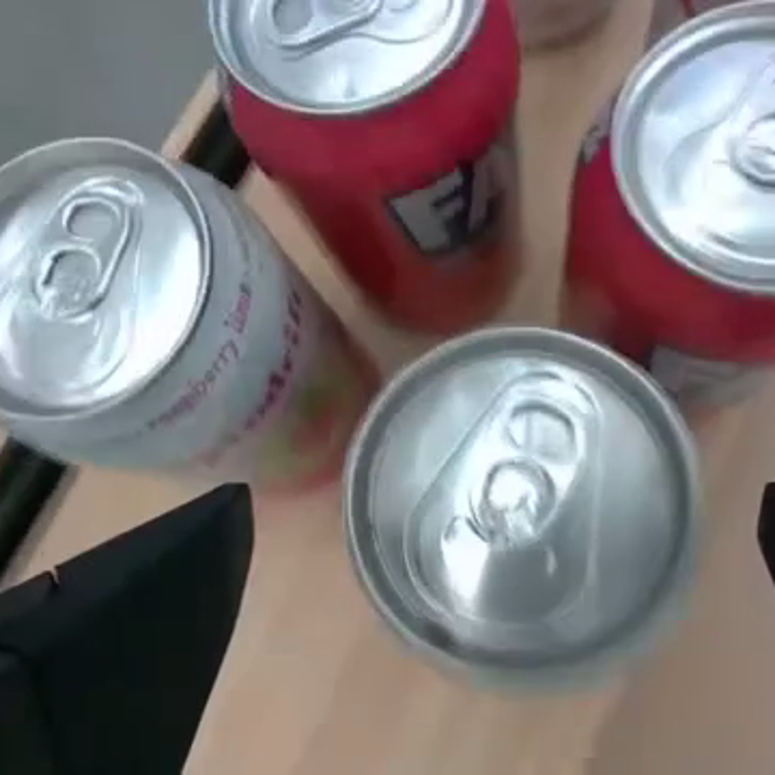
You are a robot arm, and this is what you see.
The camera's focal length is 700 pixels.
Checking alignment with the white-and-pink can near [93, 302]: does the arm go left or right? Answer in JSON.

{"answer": "left"}

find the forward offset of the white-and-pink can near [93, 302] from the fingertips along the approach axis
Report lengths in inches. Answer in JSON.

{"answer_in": 0.7}

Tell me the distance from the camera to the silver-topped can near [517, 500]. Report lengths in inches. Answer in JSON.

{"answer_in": 4.4}

